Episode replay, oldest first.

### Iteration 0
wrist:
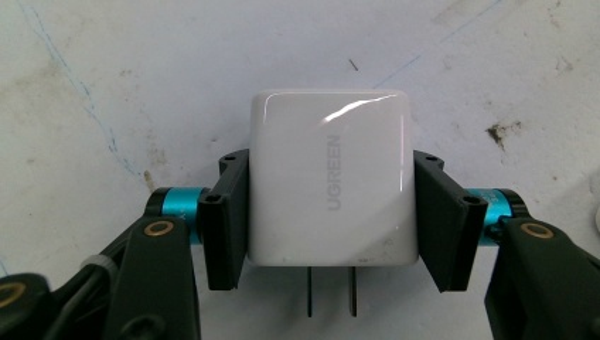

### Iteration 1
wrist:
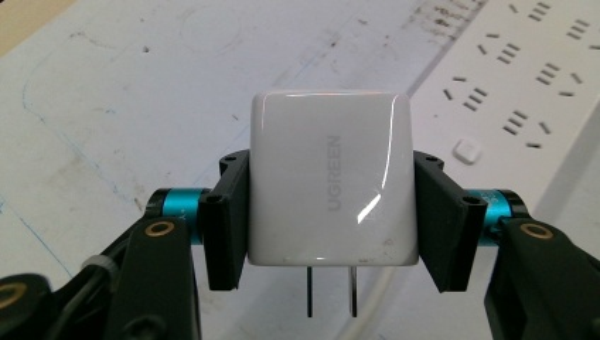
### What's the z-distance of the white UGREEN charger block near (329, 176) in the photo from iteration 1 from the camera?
I'd estimate 8.9 cm.


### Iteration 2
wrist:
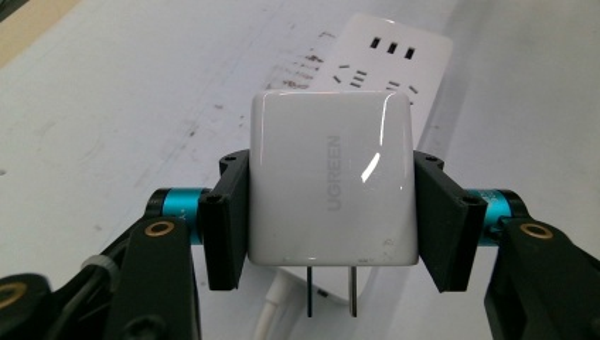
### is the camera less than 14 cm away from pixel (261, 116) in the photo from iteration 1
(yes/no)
yes

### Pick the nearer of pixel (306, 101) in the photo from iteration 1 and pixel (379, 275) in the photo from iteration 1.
Pixel (306, 101) in the photo from iteration 1 is closest.


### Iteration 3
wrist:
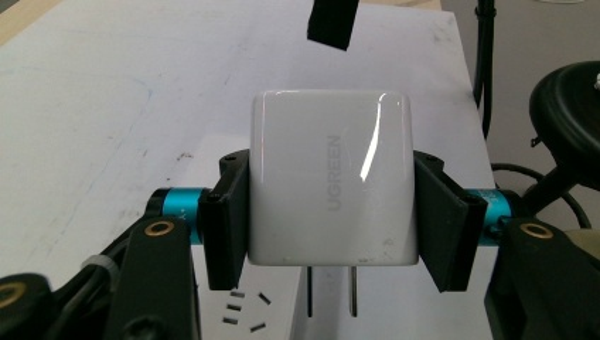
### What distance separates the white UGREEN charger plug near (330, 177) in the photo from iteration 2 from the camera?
Approximately 7.7 cm.

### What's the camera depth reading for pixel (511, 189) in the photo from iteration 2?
Around 21.5 cm.

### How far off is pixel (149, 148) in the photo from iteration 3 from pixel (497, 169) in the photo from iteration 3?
Roughly 110.0 cm.

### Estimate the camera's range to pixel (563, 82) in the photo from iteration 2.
Pixel (563, 82) in the photo from iteration 2 sits about 25.4 cm away.

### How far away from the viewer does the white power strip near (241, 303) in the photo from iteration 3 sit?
Approximately 15.6 cm.

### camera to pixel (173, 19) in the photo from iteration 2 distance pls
Somewhere near 30.9 cm.

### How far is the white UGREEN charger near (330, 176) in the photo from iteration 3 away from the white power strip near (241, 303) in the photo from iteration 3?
I'd say 10.8 cm.

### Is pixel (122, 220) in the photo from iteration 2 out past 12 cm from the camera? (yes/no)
yes

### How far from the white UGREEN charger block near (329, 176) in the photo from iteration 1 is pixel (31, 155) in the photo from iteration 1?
roughly 24.1 cm

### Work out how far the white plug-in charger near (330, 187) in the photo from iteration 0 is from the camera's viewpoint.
Around 8.1 cm.

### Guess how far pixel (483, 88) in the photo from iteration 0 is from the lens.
11.6 cm from the camera.

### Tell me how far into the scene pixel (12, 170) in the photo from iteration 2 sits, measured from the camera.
It's roughly 23.8 cm from the lens.

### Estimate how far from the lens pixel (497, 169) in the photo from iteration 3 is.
It's 102.2 cm away.

